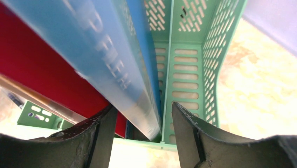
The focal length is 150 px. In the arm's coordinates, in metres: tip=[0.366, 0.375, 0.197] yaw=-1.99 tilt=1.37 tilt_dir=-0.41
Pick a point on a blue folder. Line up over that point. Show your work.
Blue folder: at (115, 70)
Where the gripper would land: (144, 105)
Error right in the image ≈ -0.009 m
Error up in the image ≈ -0.009 m (measured in the arm's xy plane; from this camera angle, the point appears above the landing spot)
Image right, in the arm's axes = (cos(yaw), sin(yaw)) = (cos(-1.99), sin(-1.99)) = (-0.407, -0.913)
Image up, in the arm's axes = (-sin(yaw), cos(yaw)) = (0.913, -0.407)
Move = error right × image right + error up × image up = -0.009 × (-0.407, -0.913) + (-0.009) × (0.913, -0.407) = (-0.005, 0.012) m
Goal = tip + move = (0.366, 0.375) + (-0.005, 0.012) = (0.361, 0.387) m
Distance to move = √((-0.005)² + 0.012²) = 0.013 m
Already lined up (within 0.02 m)? 0.013 < 0.02, so yes
